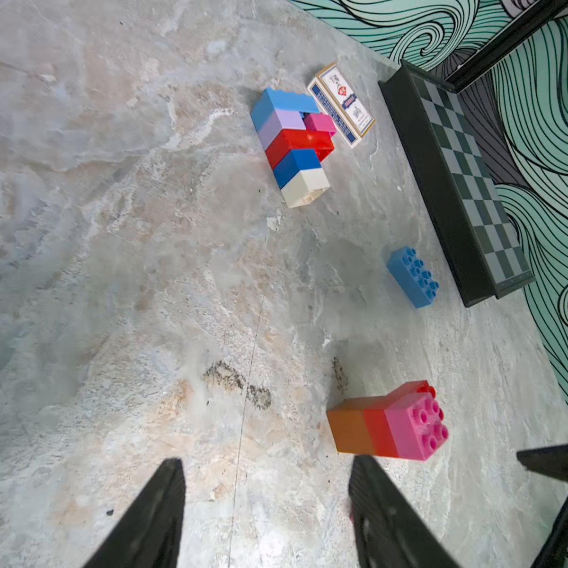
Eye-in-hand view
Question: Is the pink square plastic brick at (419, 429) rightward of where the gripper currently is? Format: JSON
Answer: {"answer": true}

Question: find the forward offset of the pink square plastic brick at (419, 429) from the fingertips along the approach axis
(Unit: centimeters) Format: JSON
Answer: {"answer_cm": 8.5}

